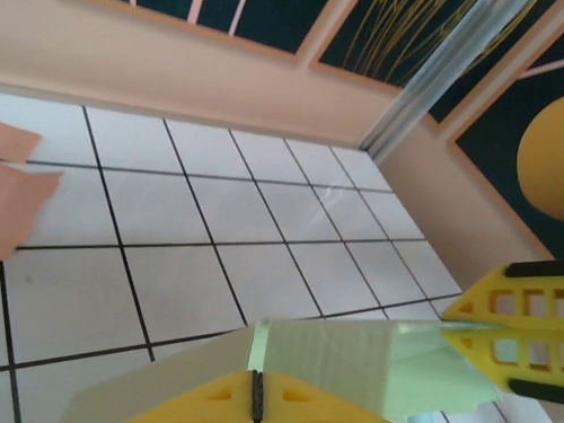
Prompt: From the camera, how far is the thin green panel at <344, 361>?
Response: About 10.3 cm

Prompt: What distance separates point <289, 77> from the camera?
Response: About 65.8 cm

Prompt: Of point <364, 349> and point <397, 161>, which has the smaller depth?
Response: Point <364, 349>

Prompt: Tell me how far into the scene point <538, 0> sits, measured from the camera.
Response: About 67.8 cm

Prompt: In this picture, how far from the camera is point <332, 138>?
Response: About 80.0 cm

